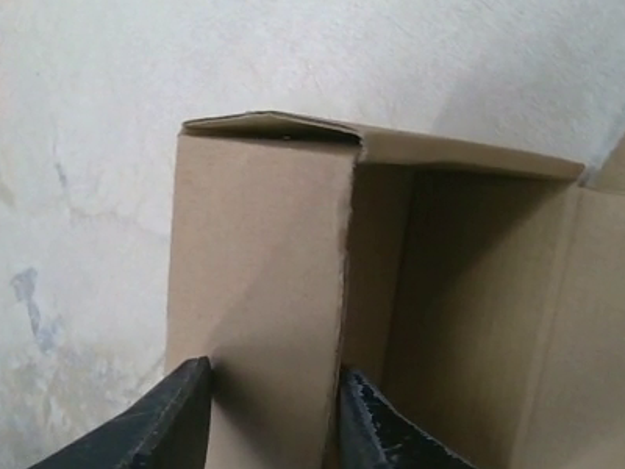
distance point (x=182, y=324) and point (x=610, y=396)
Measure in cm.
13.5cm
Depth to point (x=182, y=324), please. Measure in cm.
15.5cm
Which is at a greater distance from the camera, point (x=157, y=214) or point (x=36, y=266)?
Point (x=36, y=266)
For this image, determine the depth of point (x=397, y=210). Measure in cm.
22.0cm
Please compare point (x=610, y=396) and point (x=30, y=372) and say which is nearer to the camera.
Point (x=610, y=396)
